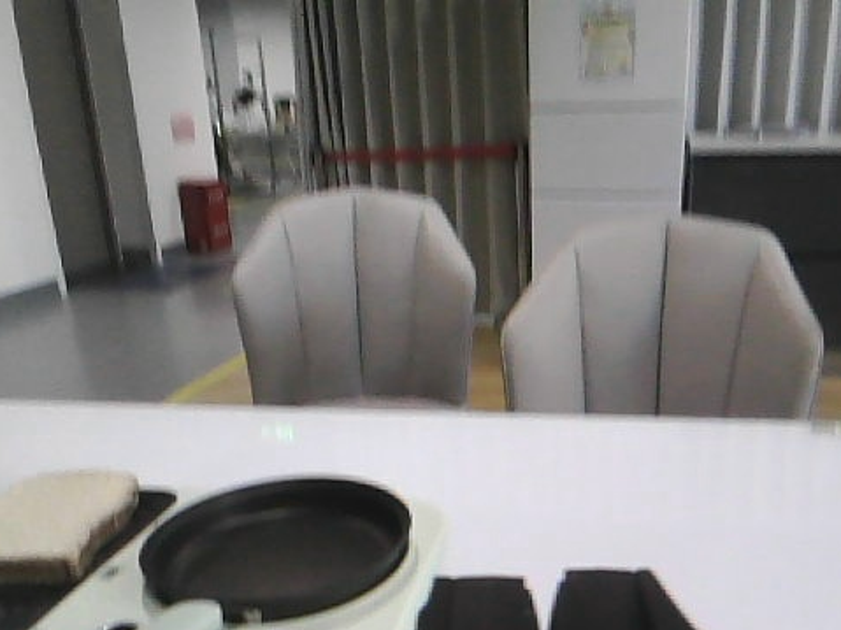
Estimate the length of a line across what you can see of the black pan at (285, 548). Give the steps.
True span ≈ 15.9 cm
Opposite edges: (144, 575), (410, 525)
Apparent span = sqrt((410 - 144)^2 + (575 - 525)^2) = 271 px
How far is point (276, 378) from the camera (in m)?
1.80
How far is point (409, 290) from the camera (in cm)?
183.7
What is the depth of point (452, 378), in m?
1.83
